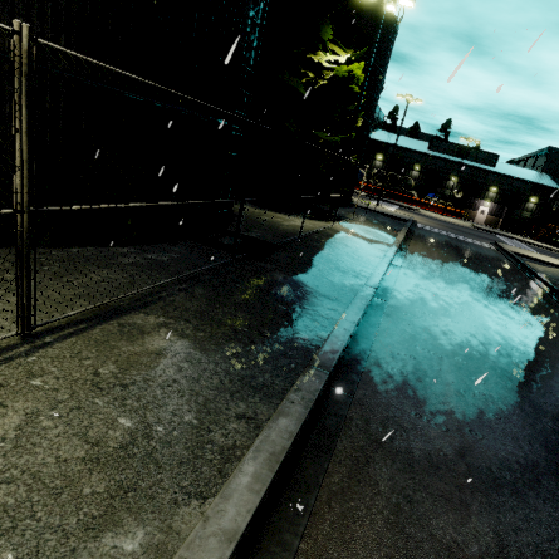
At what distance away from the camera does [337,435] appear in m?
4.40

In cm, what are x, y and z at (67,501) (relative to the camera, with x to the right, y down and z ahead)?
(-167, 178, 325)

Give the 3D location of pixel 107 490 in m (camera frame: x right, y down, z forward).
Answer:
(-1.45, 1.80, 3.44)

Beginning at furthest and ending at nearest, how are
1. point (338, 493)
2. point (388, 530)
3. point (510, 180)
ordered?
point (510, 180), point (338, 493), point (388, 530)

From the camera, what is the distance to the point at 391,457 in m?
4.30

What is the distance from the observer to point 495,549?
10.9ft

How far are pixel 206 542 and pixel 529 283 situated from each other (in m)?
20.4

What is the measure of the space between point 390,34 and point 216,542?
31.2 m

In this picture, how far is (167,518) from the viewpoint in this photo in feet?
10.9

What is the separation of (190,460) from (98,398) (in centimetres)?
118

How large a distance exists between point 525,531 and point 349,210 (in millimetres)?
26544

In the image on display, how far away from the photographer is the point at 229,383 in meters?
5.35

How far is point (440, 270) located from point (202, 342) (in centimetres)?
1276

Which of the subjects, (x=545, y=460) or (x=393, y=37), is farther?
(x=393, y=37)

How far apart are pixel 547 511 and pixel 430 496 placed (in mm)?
1409

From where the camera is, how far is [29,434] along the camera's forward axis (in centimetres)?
369

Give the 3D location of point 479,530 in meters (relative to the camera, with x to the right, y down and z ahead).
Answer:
(1.94, 2.44, 3.50)

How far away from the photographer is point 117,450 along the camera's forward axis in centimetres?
382

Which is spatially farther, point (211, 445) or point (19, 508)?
point (211, 445)

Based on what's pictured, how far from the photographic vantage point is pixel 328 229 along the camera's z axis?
18.3 meters

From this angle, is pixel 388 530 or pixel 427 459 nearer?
pixel 388 530

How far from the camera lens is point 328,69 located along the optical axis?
20.9m

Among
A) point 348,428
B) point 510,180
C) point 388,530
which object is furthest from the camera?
point 510,180
